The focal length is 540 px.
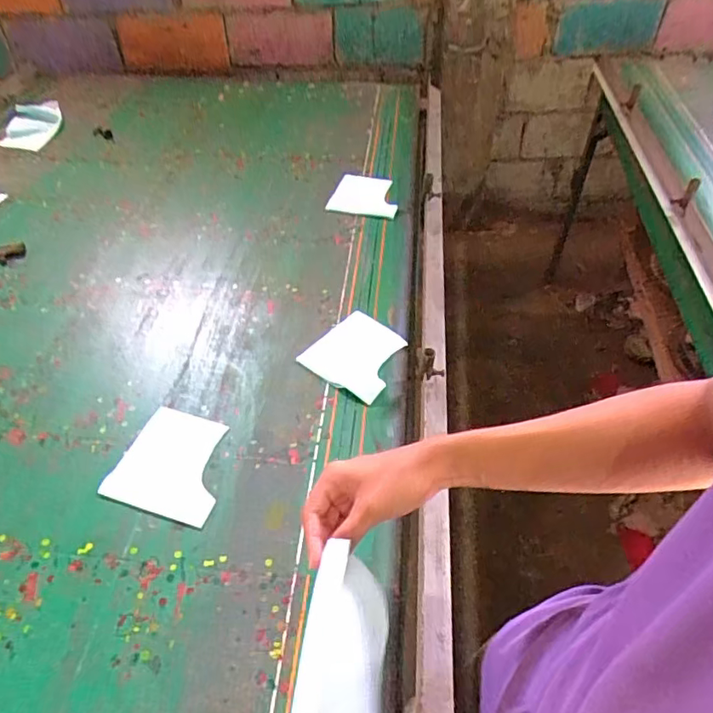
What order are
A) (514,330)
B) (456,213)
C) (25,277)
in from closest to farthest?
(25,277), (514,330), (456,213)

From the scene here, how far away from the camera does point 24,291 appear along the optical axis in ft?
3.463

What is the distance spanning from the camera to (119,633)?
61.6cm

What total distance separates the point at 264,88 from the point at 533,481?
1.660m

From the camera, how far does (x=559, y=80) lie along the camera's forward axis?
7.827 feet

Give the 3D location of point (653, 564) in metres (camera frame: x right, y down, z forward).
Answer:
(0.183, 0.128, 0.334)

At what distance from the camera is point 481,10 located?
7.175 ft

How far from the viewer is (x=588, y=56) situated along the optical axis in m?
2.362

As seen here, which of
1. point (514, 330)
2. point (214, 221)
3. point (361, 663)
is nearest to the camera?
point (361, 663)

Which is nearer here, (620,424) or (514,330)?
(620,424)

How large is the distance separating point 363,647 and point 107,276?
89.2cm

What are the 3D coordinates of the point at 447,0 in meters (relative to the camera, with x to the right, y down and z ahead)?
(0.312, -1.227, 1.869)

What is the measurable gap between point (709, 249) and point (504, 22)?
160.7cm

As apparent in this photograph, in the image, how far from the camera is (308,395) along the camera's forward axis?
0.852 m

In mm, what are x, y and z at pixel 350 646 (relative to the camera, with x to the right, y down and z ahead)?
(-5, 244, 456)

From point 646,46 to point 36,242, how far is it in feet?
8.067

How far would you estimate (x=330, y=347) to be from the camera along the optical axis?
0.918 metres

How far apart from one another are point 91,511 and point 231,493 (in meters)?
0.183

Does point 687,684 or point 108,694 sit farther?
point 108,694

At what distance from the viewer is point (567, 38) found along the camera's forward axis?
2.287 m

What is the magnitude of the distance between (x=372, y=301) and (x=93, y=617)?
2.158 ft

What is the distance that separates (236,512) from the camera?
70.9 centimetres

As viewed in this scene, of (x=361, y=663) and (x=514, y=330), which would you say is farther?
(x=514, y=330)
